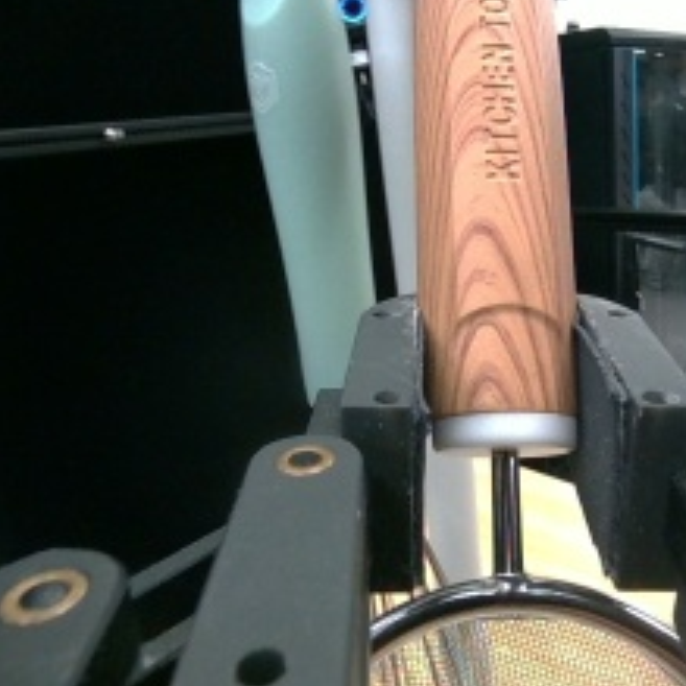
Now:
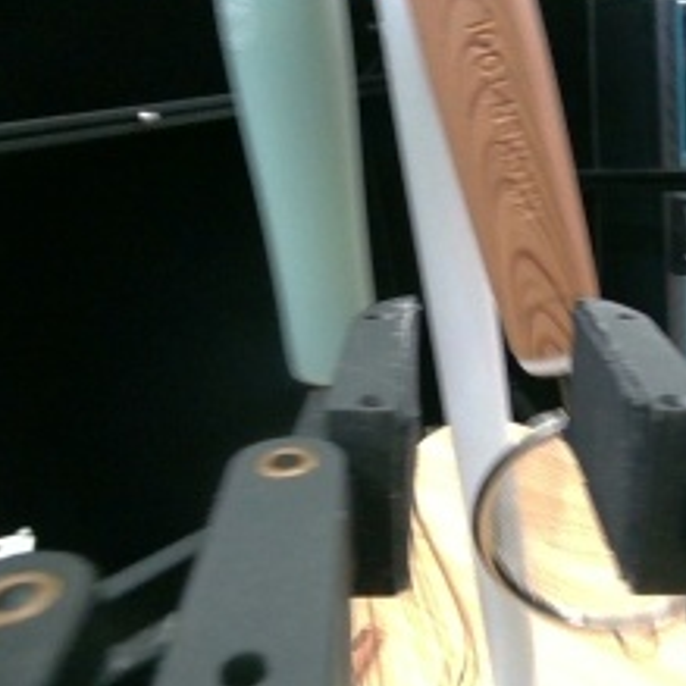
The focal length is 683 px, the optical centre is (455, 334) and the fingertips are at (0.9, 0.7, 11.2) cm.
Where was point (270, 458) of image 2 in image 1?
[290, 456]
